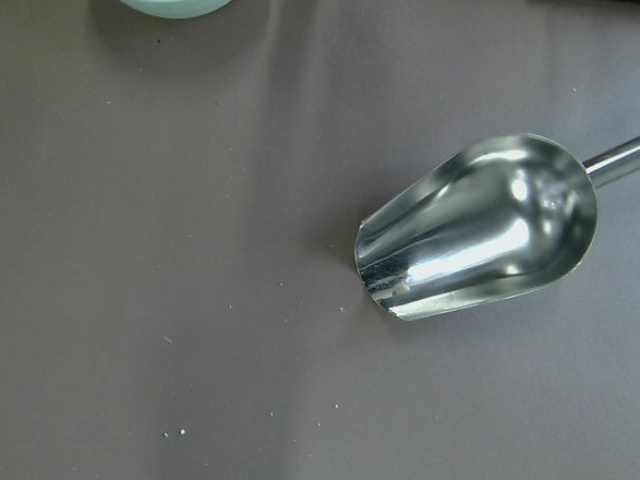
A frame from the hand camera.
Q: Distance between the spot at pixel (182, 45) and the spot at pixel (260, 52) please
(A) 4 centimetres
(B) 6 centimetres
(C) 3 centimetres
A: (B)
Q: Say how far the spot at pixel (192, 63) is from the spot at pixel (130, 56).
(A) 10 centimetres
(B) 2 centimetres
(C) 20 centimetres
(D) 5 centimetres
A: (D)
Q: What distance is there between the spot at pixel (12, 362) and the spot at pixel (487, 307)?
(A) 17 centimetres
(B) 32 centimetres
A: (B)
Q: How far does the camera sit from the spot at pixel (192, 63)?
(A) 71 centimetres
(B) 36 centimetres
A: (B)
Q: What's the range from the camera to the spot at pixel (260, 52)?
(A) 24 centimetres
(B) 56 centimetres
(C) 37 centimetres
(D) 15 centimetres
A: (C)
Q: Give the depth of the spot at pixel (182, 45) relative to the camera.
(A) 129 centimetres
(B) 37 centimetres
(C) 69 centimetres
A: (B)
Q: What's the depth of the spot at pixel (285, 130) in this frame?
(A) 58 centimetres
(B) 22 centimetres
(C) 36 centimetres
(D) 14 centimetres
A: (C)
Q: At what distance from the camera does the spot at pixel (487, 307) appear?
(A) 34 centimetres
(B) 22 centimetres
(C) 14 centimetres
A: (A)
